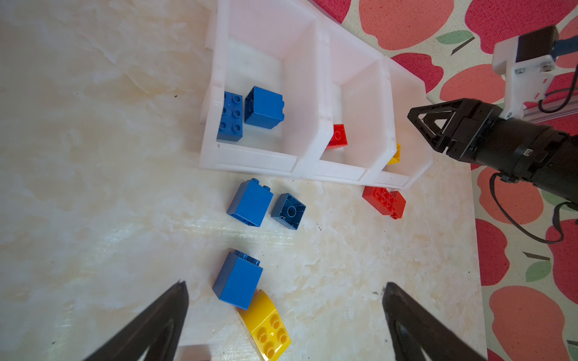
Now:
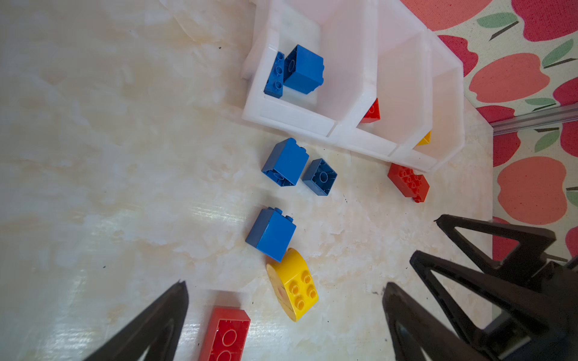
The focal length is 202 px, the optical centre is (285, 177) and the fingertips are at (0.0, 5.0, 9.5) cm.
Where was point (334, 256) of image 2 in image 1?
[310, 287]
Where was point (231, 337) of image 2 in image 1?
out of view
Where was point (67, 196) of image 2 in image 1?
[10, 273]
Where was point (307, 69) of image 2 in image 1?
[266, 108]
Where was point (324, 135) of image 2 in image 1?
[288, 171]
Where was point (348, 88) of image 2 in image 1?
[307, 123]
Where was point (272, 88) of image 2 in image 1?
[231, 131]
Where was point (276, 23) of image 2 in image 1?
[219, 79]
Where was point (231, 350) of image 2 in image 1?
out of view
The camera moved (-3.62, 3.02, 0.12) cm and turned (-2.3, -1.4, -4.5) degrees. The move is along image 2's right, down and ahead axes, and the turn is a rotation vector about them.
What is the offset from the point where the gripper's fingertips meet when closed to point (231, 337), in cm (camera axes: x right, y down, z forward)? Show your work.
In image 1: out of view, so can't triangulate
Estimated depth ≈ 18.3 cm
Right of the camera ≈ -4.9 cm
Down from the camera ≈ 13.6 cm
Offset = (right, down, depth) - fingertips = (-4.9, 13.6, 18.3) - (0.0, 5.0, 9.5) = (-4.9, 8.6, 8.8) cm
Would closing now pinch that exact spot? no
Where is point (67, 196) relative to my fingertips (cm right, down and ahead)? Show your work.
In image 1: (10, 273)
Lens distortion: small
Without the rotation = (10, 273) rotated by (2.3, 1.4, 4.5) degrees = (22, 240)
Shift in x = 22 - 67 = -45 px
Pixels from centre = 22 - 285 = -263 px
Depth = (focal length × move right - pixels from centre × move ahead) / shift = (202 × (-3.62) - (-263) × 0.12) / (-45) = (-731.24 - (-31.56)) / (-45) = -699.68 / (-45) = 15.5 cm
Right of the camera = (x - centre x) × depth / focal length = (67 - 285) × 15.5 / 202 = -16.7 cm
Down from the camera = (y - centre y) × depth / focal length = (196 - 177) × 15.5 / 202 = 1.5 cm
Offset = (right, down, depth) - fingertips = (-16.7, 1.5, 15.5) - (0.0, 5.0, 9.5) = (-16.7, -3.5, 6.0) cm
Would closing now pinch that exact spot? no
